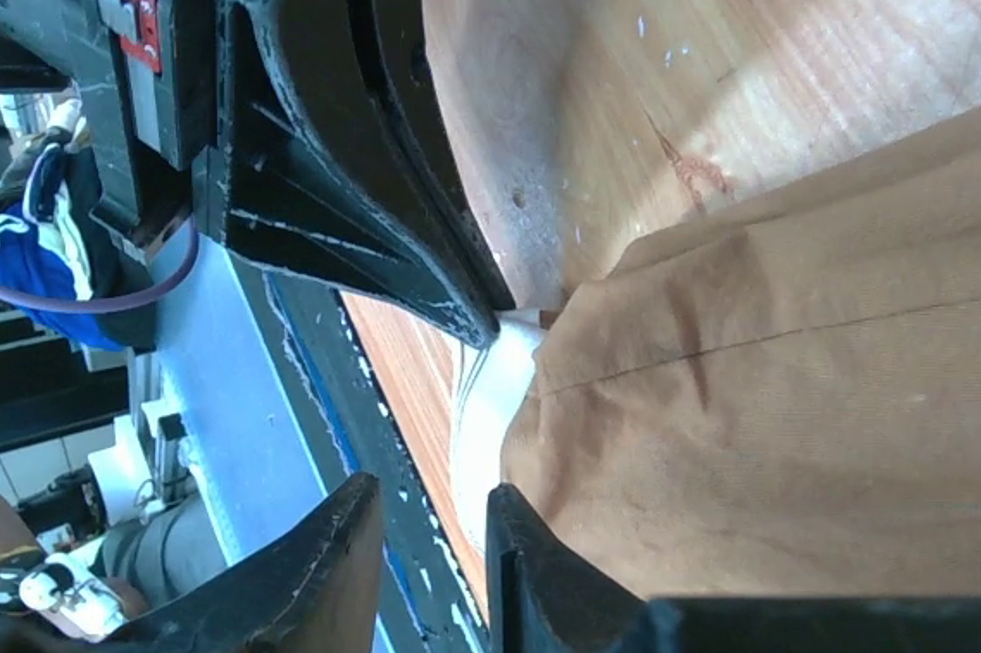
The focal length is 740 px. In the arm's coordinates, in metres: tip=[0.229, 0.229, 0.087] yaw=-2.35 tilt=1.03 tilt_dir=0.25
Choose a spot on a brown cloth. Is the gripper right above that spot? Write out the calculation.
Brown cloth: at (862, 402)
Where the gripper would land: (628, 421)
Gap right in the image ≈ 0.047 m
Gap up in the image ≈ 0.019 m
Image right, in the arm's axes = (cos(yaw), sin(yaw)) = (cos(-2.35), sin(-2.35)) = (-0.703, -0.711)
Image up, in the arm's axes = (-sin(yaw), cos(yaw)) = (0.711, -0.703)
Move = gap right × image right + gap up × image up = 0.047 × (-0.703, -0.711) + 0.019 × (0.711, -0.703) = (-0.020, -0.047) m
Goal = tip + move = (0.229, 0.229) + (-0.020, -0.047) = (0.209, 0.182) m
Distance to move = √((-0.020)² + (-0.047)²) = 0.051 m
Lined up (within 0.02 m)? 0.051 ≥ 0.02, so no
